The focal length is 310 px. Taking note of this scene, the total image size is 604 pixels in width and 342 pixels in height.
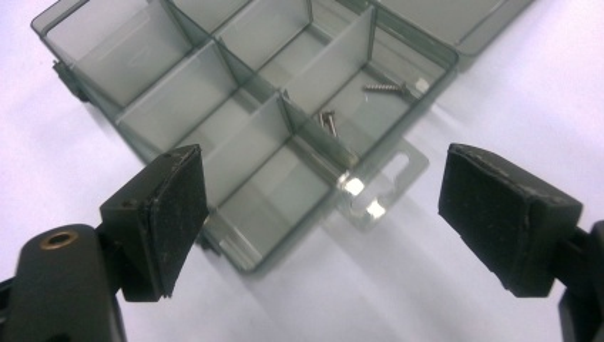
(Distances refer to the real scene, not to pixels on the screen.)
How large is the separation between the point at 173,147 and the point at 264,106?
0.077 m

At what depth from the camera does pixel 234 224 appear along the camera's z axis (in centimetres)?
16.4

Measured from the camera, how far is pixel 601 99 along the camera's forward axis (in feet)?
0.529

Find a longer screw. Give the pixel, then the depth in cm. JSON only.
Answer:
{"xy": [385, 89], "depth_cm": 17.9}

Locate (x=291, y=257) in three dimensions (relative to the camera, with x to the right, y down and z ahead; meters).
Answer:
(-0.005, 0.044, 0.156)

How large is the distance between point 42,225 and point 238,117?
13.1cm

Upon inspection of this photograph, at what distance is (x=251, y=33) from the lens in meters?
0.170

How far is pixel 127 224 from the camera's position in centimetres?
6.6

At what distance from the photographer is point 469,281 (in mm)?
142

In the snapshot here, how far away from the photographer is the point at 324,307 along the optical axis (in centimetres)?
14.7

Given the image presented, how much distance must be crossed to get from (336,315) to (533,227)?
0.101 m

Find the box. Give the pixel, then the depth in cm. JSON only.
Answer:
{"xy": [215, 93], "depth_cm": 18.0}

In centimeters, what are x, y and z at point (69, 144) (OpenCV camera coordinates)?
(-14.8, -1.7, 19.6)

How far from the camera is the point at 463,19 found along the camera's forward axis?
18.5 cm

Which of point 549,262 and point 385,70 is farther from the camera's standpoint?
point 385,70

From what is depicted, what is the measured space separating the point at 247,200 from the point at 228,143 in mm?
43

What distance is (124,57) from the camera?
0.177 metres

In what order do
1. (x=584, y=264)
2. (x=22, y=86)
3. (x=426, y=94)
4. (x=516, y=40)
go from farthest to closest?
1. (x=22, y=86)
2. (x=516, y=40)
3. (x=426, y=94)
4. (x=584, y=264)

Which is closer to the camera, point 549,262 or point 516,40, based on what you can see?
point 549,262
